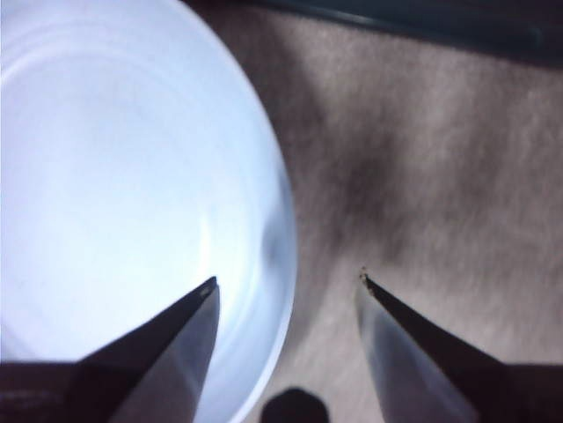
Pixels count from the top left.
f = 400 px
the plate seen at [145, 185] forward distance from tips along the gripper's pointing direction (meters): 0.053
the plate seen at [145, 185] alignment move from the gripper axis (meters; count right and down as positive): -0.060, -0.022
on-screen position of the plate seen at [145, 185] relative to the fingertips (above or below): above
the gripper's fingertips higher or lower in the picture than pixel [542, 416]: higher
